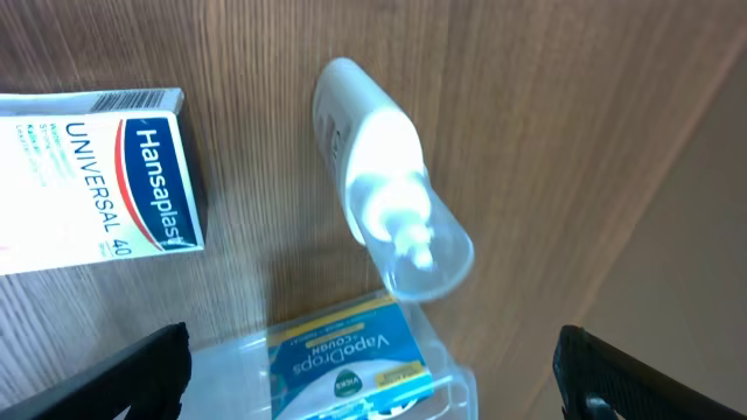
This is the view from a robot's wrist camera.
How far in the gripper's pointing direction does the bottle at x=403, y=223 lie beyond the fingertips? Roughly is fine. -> 4 cm
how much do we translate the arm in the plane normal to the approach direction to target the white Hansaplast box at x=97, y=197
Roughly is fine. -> left 13 cm and up 0 cm
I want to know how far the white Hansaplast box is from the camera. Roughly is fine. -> 18 cm
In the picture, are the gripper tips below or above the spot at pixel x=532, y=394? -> above
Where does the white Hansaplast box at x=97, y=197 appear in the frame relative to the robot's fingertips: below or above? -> above
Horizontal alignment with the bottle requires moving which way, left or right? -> right
